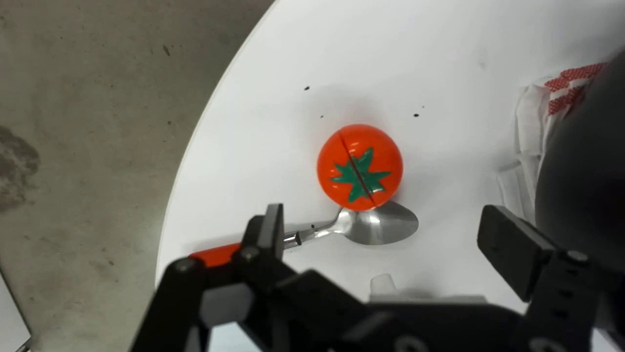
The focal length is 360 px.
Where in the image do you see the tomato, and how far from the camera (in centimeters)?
(353, 168), 22.5 centimeters

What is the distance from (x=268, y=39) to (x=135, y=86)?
962 mm

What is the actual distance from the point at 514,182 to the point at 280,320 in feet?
0.762

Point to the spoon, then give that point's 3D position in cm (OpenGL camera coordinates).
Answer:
[383, 225], at (5.3, -3.6, -26.4)

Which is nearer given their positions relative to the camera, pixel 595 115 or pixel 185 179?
pixel 595 115

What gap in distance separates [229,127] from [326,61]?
8.7 centimetres

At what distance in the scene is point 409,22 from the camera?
0.788 ft

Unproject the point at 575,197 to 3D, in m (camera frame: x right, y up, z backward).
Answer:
(0.137, -0.011, -0.187)

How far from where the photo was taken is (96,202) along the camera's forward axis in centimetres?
117.2

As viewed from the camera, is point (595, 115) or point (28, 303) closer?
point (595, 115)

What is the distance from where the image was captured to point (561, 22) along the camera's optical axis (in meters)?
0.234

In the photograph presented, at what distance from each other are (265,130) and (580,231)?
0.204m

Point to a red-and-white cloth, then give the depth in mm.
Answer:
(532, 122), 243 mm

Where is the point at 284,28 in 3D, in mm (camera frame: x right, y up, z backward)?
(-19, 102, -247)

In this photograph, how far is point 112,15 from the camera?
1005mm

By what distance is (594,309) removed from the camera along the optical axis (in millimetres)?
86

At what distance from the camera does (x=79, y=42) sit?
40.58 inches

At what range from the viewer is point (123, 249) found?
3.990 ft

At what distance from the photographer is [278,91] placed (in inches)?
10.29

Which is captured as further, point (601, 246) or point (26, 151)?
point (26, 151)
